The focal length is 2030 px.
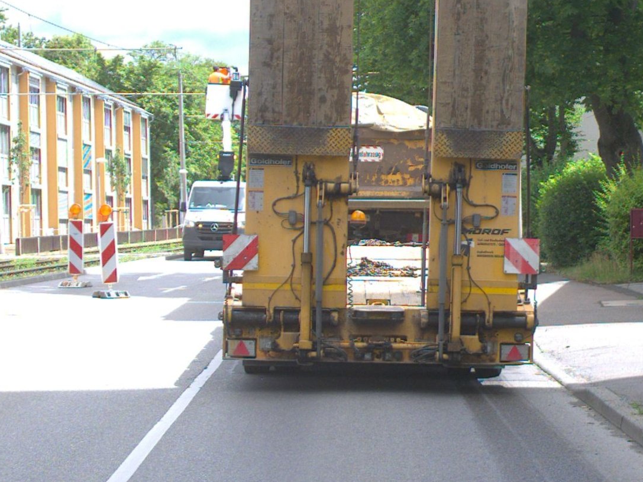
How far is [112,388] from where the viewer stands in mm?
17123

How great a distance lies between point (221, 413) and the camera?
15002 millimetres

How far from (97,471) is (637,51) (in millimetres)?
28748

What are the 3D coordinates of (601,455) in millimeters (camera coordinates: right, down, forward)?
(1752, 1334, 12642)

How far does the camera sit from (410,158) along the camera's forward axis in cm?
2699

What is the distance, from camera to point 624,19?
133 ft

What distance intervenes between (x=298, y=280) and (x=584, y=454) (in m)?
3.91

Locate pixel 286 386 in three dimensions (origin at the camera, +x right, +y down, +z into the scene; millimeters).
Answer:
(-294, 1224, 17157)

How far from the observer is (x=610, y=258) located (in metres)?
37.2

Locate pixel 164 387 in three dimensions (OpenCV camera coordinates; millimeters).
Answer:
(-1321, 1224, 17069)

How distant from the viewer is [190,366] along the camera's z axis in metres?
19.1

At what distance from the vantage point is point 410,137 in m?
27.0

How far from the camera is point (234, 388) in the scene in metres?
17.1

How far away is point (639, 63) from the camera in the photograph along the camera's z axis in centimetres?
3844
